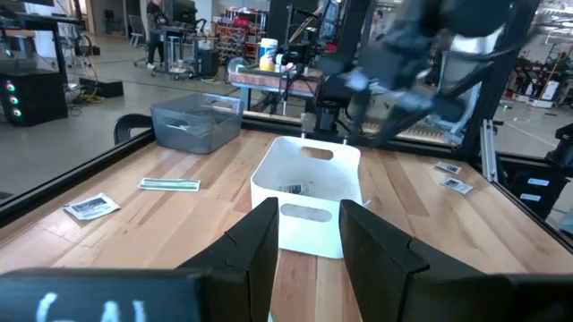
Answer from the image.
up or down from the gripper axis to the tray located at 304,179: Down.
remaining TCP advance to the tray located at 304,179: 371 mm.
